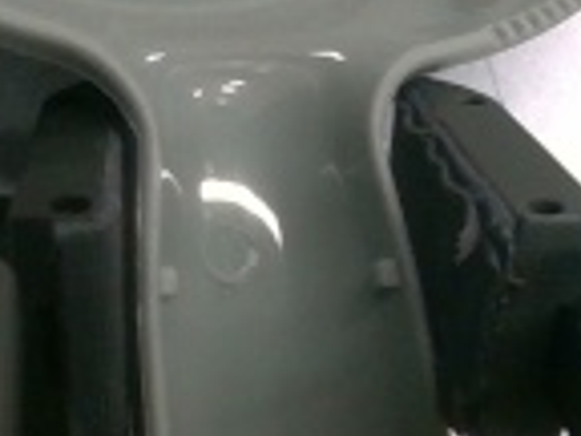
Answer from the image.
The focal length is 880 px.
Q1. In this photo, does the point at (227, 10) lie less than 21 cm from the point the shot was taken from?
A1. yes

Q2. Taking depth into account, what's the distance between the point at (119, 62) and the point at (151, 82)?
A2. 0.6 cm

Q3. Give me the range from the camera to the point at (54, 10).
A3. 10.2 cm

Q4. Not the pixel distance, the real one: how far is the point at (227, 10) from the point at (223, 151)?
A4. 2.9 cm

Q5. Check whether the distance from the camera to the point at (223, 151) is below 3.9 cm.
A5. no

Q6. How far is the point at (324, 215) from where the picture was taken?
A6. 8.9 cm

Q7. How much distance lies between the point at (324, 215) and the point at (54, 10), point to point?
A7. 4.2 cm

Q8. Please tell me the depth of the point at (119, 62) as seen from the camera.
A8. 8.7 cm

